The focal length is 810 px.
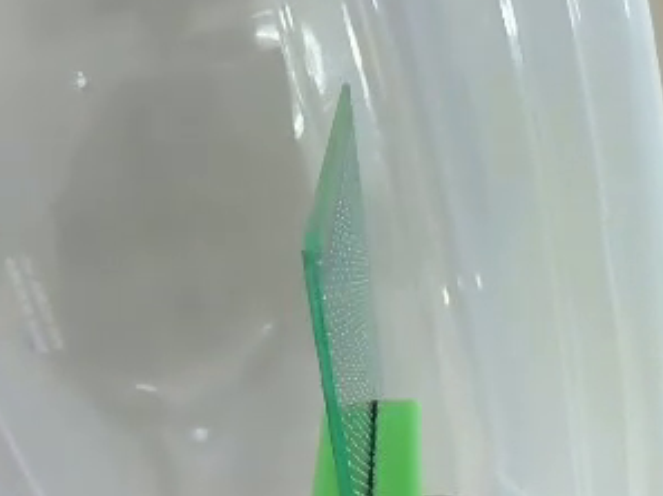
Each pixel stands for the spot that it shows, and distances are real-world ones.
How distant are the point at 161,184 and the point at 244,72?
39 mm

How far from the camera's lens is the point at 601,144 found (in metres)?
0.152

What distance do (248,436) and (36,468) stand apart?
7.0 centimetres

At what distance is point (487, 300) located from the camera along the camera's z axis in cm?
25.8

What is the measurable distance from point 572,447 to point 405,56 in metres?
0.131

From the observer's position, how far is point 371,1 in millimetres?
222

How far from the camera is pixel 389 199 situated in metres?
0.240

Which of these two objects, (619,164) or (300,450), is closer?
(619,164)

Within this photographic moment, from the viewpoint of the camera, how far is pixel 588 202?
0.162 m

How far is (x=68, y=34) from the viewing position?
20.8 cm

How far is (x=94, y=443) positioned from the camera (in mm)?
244

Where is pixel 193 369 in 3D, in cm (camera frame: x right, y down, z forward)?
(-4.2, 3.7, 24.3)

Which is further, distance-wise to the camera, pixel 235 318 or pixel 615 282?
pixel 235 318

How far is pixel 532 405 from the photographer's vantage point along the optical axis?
26.3 cm

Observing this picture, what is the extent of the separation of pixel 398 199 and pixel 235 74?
0.061 meters

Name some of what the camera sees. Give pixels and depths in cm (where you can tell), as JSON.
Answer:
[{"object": "PCB", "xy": [344, 264]}, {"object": "box floor", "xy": [36, 168], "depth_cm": 21.7}]

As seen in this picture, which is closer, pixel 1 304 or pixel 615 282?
pixel 615 282

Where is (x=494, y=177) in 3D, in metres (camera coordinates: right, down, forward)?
(0.050, -0.022, 0.247)
